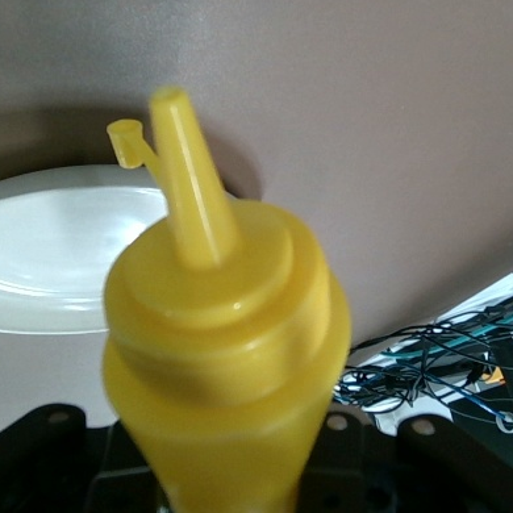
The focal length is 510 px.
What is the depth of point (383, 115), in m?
0.28
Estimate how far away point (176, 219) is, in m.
0.09
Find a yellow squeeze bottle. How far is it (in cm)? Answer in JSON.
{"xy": [224, 328], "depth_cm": 8.3}
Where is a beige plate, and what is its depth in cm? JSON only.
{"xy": [1, 263], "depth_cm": 30.0}
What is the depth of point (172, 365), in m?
0.08
